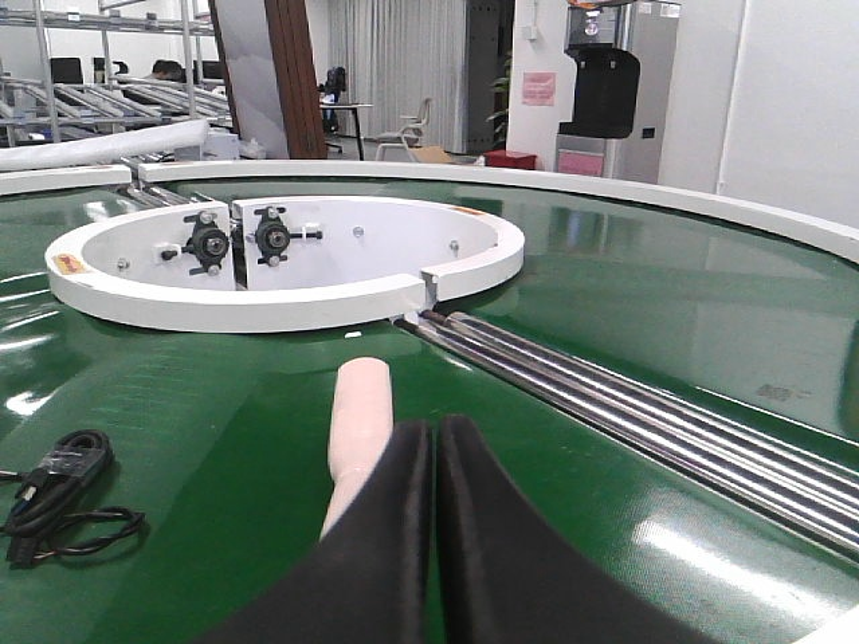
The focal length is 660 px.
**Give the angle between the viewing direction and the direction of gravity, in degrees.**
69 degrees

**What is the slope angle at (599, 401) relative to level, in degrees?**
1 degree

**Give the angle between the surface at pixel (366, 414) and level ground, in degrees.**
2 degrees

